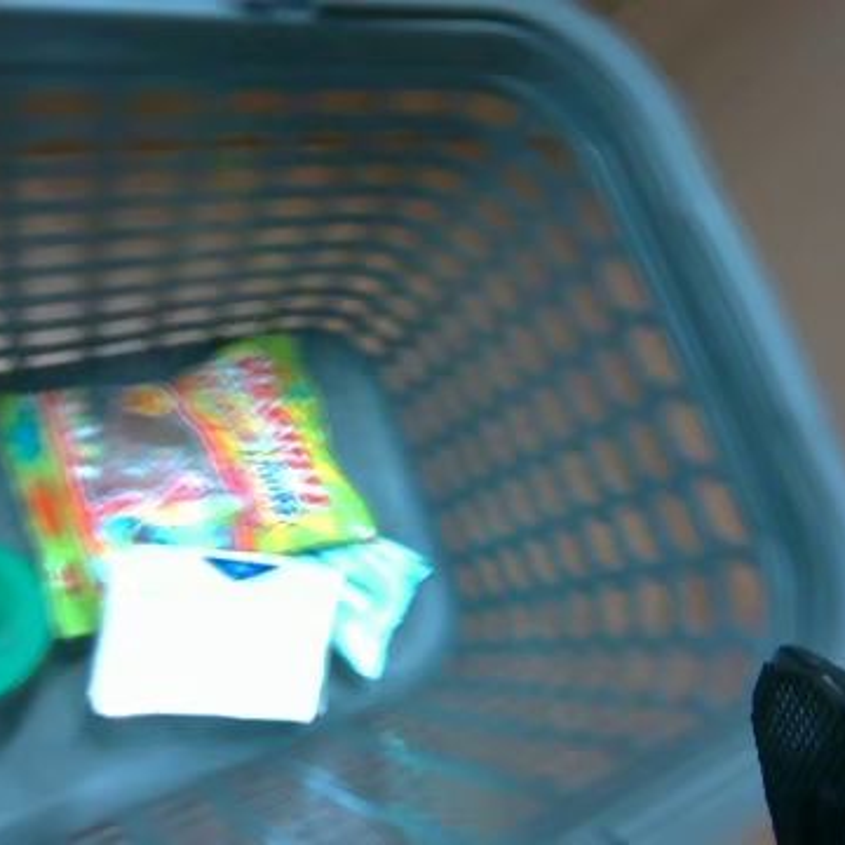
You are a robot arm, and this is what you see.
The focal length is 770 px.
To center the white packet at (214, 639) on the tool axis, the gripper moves 8 cm to the left and 19 cm down.
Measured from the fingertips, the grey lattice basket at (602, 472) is 29 cm away.
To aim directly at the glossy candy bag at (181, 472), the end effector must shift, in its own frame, down.
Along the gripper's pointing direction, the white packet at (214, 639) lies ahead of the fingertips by 22 cm.
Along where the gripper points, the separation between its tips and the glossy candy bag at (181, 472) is 29 cm.
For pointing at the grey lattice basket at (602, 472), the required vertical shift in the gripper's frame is down.
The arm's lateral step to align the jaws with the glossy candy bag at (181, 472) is 10 cm to the left.
